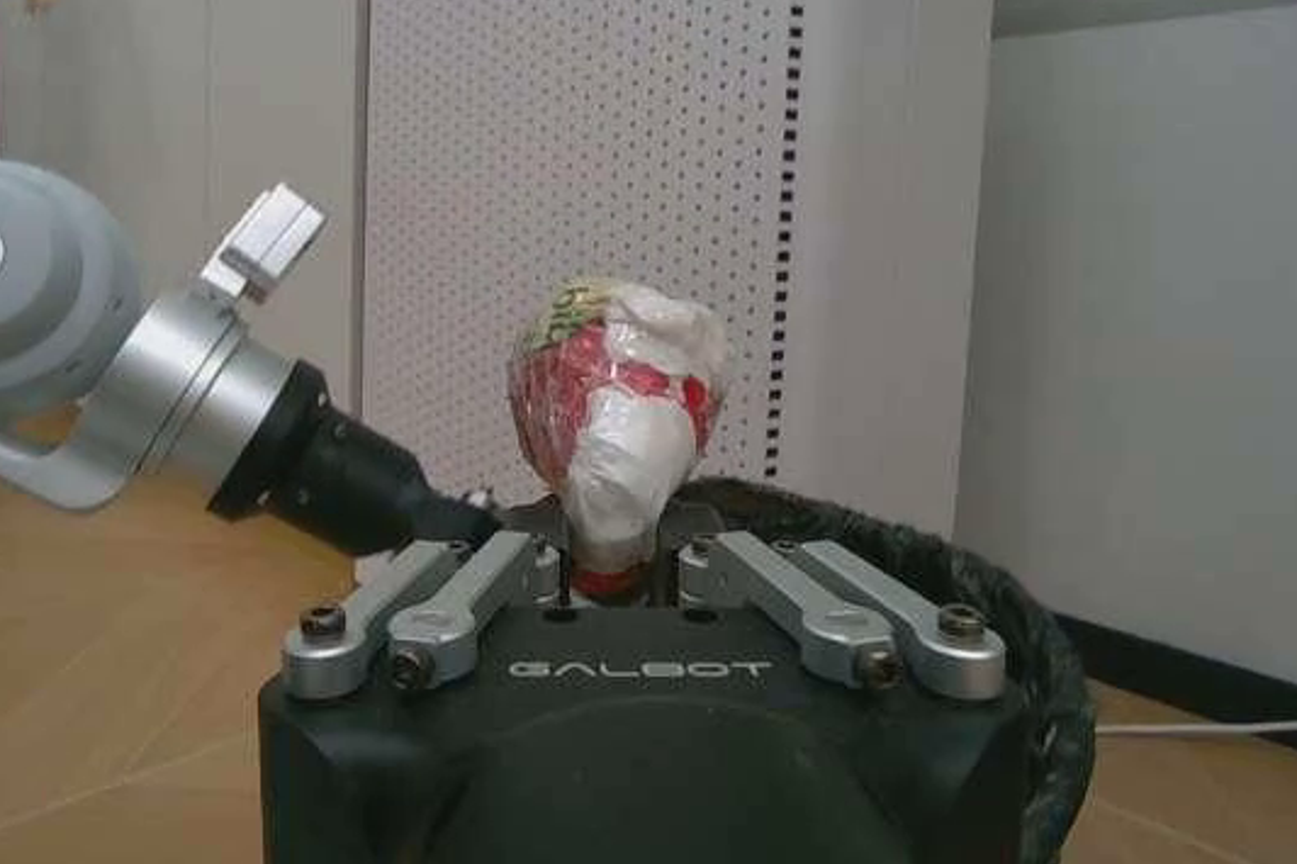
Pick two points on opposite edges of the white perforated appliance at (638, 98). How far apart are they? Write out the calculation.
Actual size ≈ 63.9 cm
Edges: (372, 80), (981, 123)
Size in pixels = √((981 - 372)² + (123 - 80)²) = 611 px
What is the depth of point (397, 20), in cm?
104.9
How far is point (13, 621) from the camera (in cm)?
103.4
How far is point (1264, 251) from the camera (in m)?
0.902
